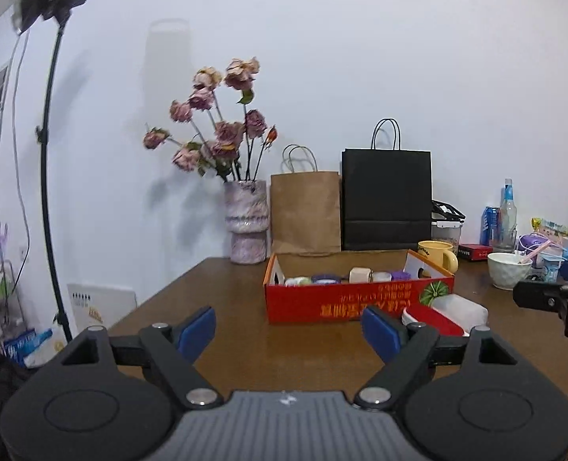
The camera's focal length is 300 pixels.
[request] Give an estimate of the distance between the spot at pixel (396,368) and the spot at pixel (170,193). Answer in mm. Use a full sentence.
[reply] The distance separating the spot at pixel (396,368) and the spot at pixel (170,193) is roughly 1009 mm.
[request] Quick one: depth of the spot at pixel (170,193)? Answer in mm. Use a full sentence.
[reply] In this image, the depth of the spot at pixel (170,193) is roughly 970 mm.
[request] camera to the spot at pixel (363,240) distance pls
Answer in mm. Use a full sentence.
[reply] Seen from the camera, the spot at pixel (363,240) lies at a depth of 801 mm.
